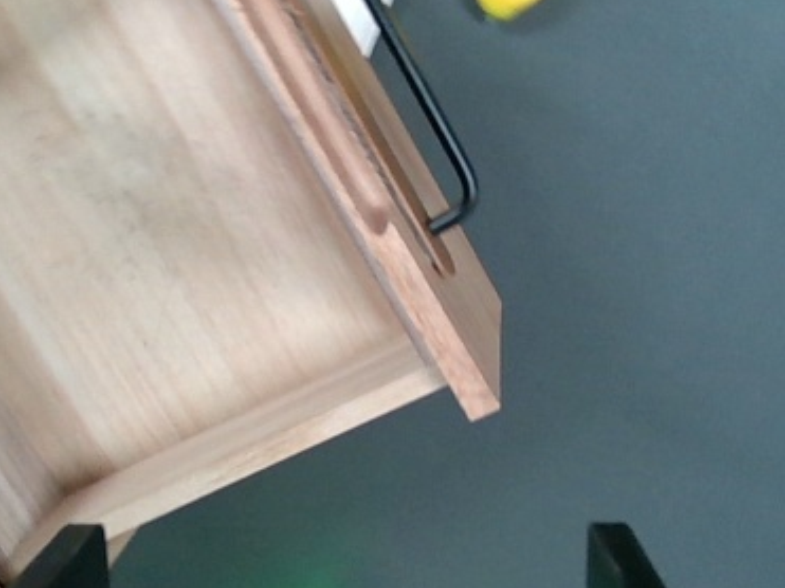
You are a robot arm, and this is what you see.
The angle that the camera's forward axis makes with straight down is 22 deg.
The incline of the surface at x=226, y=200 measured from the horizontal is 5 deg.
